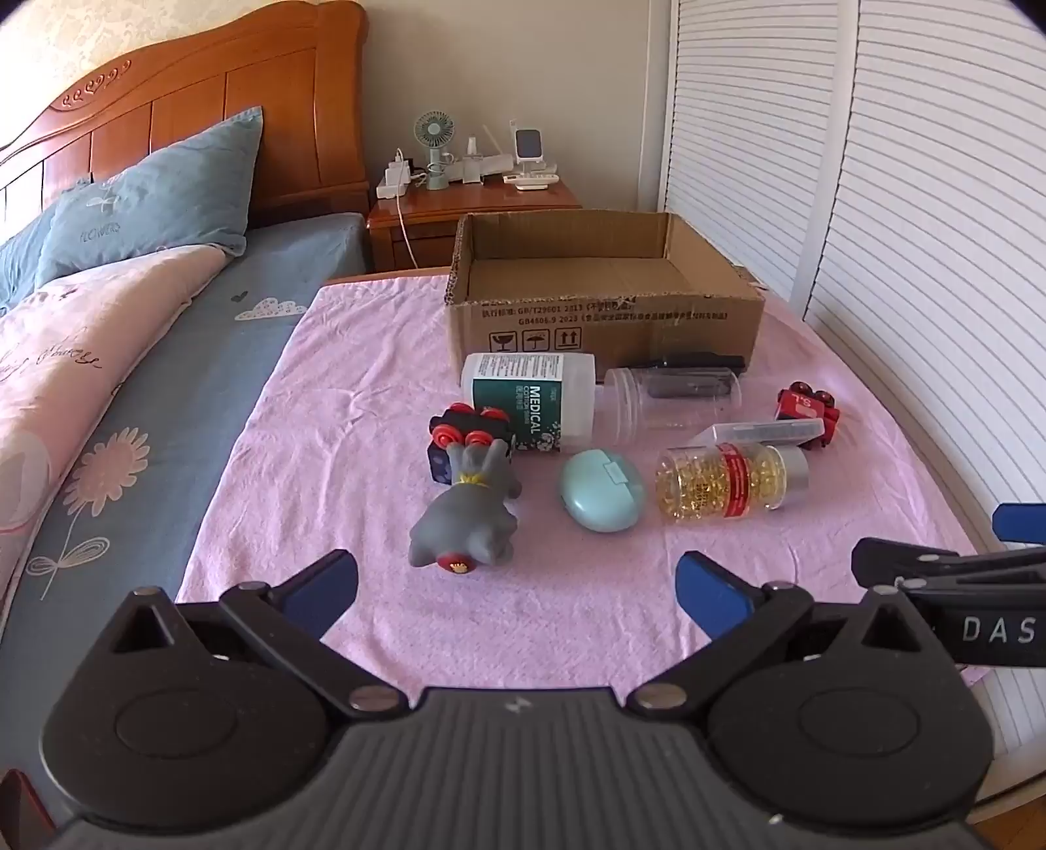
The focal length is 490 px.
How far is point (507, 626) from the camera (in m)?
0.242
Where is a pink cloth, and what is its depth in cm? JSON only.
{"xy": [328, 464], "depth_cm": 33.5}
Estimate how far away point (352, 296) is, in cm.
53.1
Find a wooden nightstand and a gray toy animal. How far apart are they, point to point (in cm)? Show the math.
Wooden nightstand: at (430, 214), depth ≈ 97.0 cm
Gray toy animal: at (466, 526), depth ≈ 24.3 cm
Offset across the image ≈ 55.7 cm
Depth offset = 97.0 - 24.3 = 72.7 cm
Total distance = sqrt(offset across the image^2 + depth offset^2) = sqrt(55.7^2 + 72.7^2) = 91.6 cm
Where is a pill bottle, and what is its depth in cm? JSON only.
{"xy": [699, 482], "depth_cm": 26.1}
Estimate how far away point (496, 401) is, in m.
0.306
